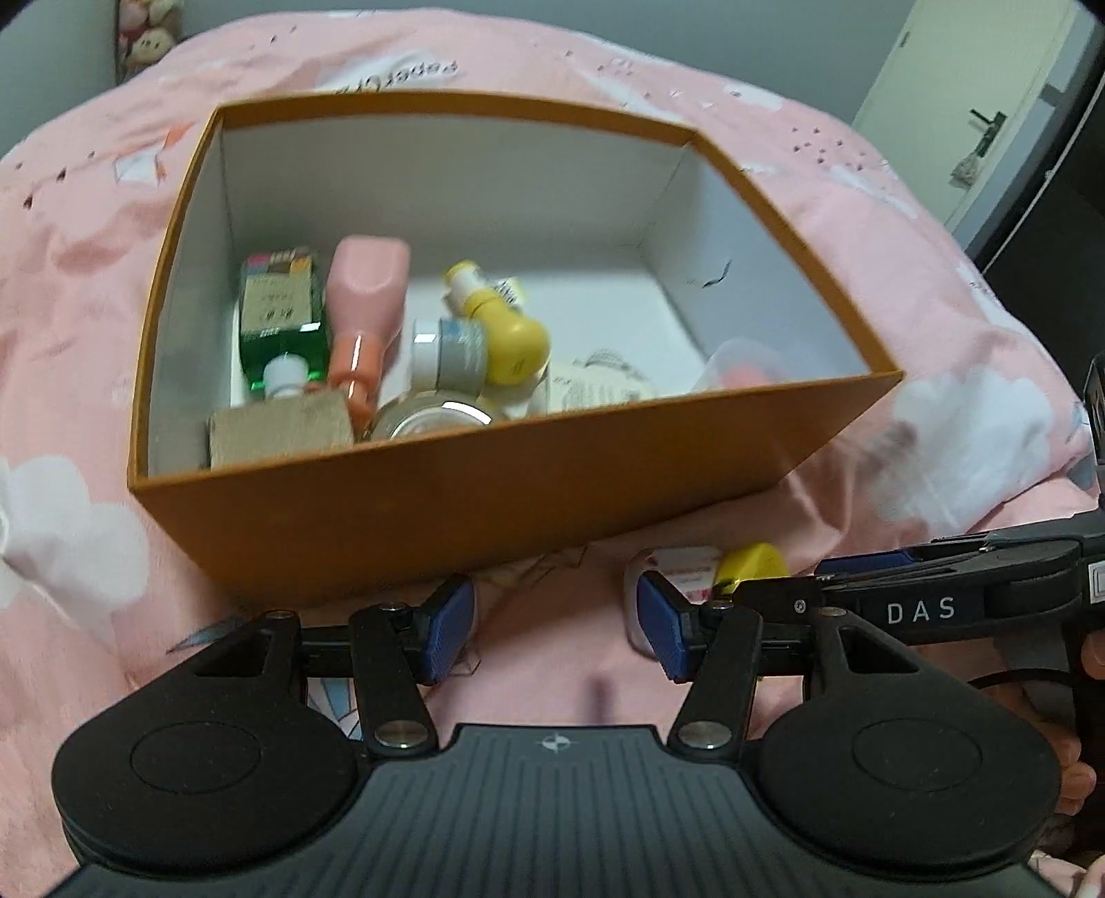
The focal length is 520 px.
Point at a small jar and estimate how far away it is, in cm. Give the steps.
Pixel: (447, 350)
Edge pixels: (412, 354), (487, 359)
Apparent size = √((487 - 412)² + (359 - 354)²) = 75 px
True size ≈ 3.5 cm
Distance from the camera = focal length · true size / apparent size = 520 · 3.5 / 75 = 24.3 cm
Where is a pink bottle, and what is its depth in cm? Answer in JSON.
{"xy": [366, 285], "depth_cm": 22.9}
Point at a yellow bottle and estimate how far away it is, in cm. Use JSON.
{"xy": [516, 338], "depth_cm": 24.9}
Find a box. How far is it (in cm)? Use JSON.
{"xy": [639, 241], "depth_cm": 37.0}
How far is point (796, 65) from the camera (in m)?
1.642
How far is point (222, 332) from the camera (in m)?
0.211
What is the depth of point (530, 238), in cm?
33.6
